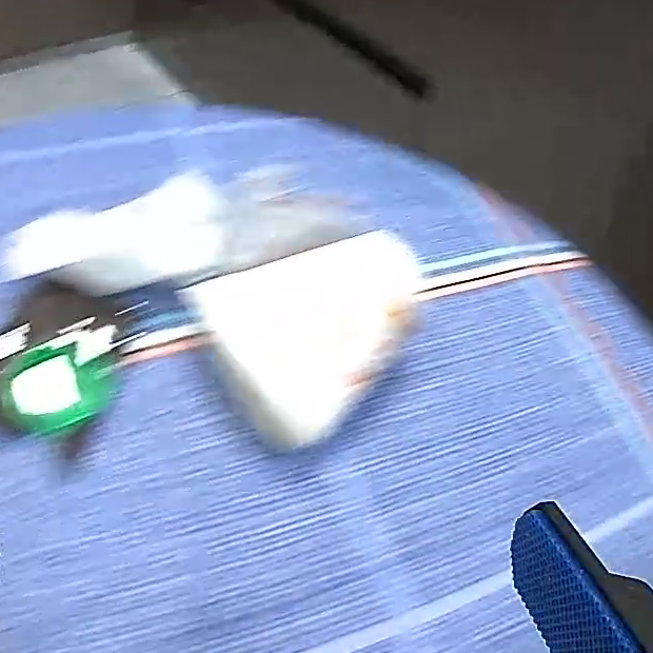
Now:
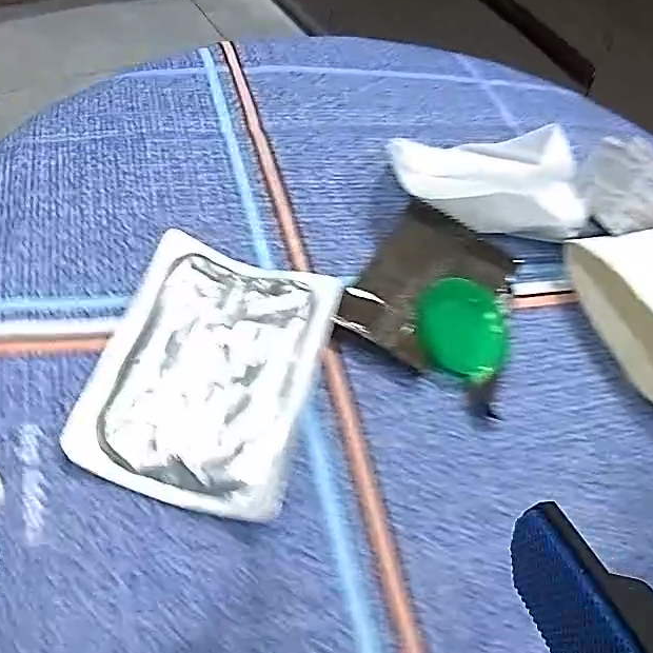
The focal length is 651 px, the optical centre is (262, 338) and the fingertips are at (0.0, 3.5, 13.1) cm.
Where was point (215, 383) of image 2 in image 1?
out of view
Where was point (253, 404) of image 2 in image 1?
out of view
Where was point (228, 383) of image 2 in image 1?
out of view
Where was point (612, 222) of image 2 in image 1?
[235, 260]
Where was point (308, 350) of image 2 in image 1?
out of view
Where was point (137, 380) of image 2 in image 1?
out of view
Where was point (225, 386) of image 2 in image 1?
out of view
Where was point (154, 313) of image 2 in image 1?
out of view
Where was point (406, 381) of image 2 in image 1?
[10, 439]
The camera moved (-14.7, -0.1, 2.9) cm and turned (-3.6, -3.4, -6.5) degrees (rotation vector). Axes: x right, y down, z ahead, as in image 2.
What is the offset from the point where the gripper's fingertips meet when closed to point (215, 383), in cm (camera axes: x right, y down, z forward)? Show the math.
Match in image 1: out of view, so can't triangulate
Depth by eye: about 20.8 cm
Right of the camera = (x - centre x) * depth / focal length = (215 - 262) * 20.8 / 651 = -1.5 cm
Down from the camera = (y - centre y) * depth / focal length = (383 - 338) * 20.8 / 651 = 1.4 cm
From the fingertips = (right, down, depth) - fingertips = (-1.5, 1.4, 20.8) - (0.0, 3.5, 13.1) = (-1.5, -2.1, 7.7) cm
If I closed now, would that point be between the fingertips? no
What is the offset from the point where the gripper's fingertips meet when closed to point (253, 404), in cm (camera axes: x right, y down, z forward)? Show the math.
Match in image 1: out of view, so can't triangulate
Depth by eye: about 20.6 cm
Right of the camera = (x - centre x) * depth / focal length = (253 - 262) * 20.6 / 651 = -0.3 cm
Down from the camera = (y - centre y) * depth / focal length = (404 - 338) * 20.6 / 651 = 2.1 cm
From the fingertips = (right, down, depth) - fingertips = (-0.3, 2.1, 20.6) - (0.0, 3.5, 13.1) = (-0.3, -1.4, 7.5) cm
If I closed now, would that point be between the fingertips? no
